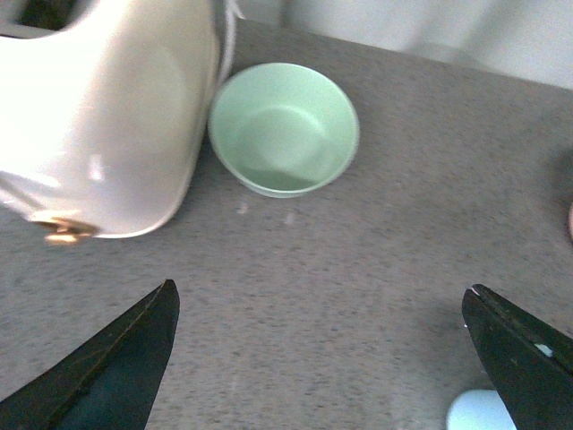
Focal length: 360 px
(1) Estimate how far the spot at pixel column 229, row 389 lies from the spot at pixel column 198, row 365 in the physical scene.
[a] 3.0 centimetres
[b] 5.5 centimetres
Solution: a
(2) How far away from the viewer does the spot at pixel column 198, row 365 sit?
[a] 27.2 centimetres
[b] 13.2 centimetres
[c] 19.0 centimetres
[d] 9.2 centimetres
Solution: a
(3) Which is further off, the spot at pixel column 231, row 340 or the spot at pixel column 500, row 383?
[a] the spot at pixel column 500, row 383
[b] the spot at pixel column 231, row 340
Solution: b
(4) Along the viewing direction, how far away is the spot at pixel column 483, row 65?
[a] 25.7 centimetres
[b] 59.3 centimetres
[c] 39.0 centimetres
Solution: c
(5) Tell me the distance between the spot at pixel column 500, row 383 and the spot at pixel column 483, row 65.
[a] 40.4 centimetres
[b] 19.6 centimetres
Solution: a
